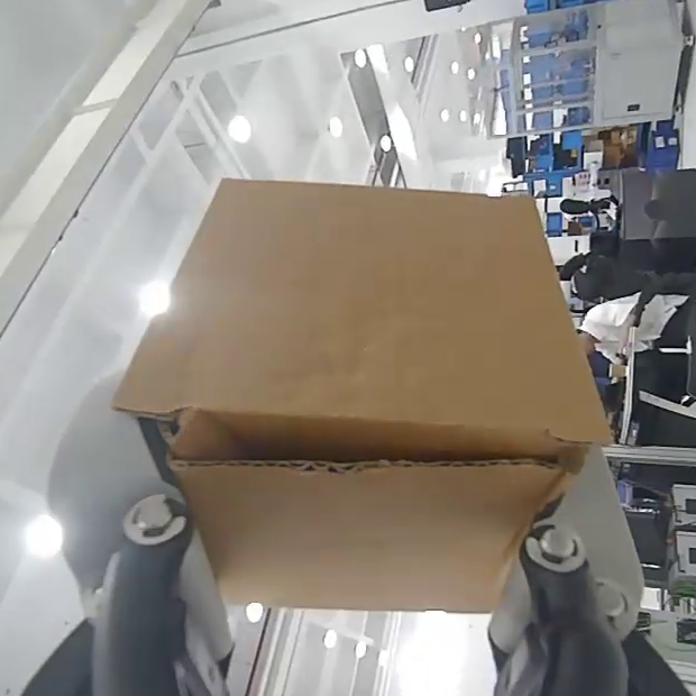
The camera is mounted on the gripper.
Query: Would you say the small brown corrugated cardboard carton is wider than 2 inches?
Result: Yes
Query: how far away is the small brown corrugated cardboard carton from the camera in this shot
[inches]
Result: 3.6 inches
